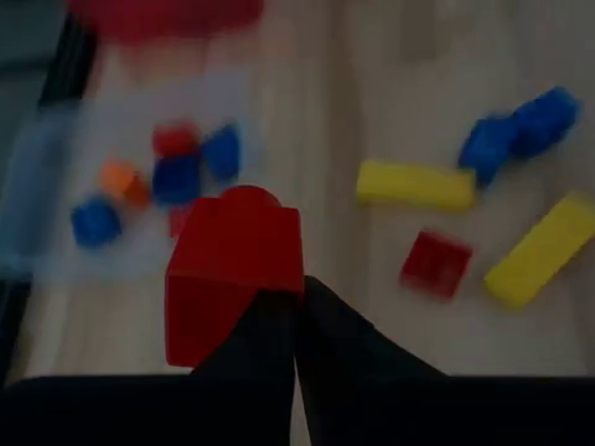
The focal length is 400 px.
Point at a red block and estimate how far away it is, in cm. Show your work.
Position in the image: (231, 269)
Edge pixels: (166, 277), (303, 277)
Span in pixels = 303 - 166 = 137 px
Actual span ≈ 3.2 cm
Depth = focal length * actual span / span in pixels = 400 * 3.2 / 137 = 9.3 cm
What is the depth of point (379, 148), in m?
0.298
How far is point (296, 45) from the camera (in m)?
0.356
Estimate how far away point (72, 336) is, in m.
0.306
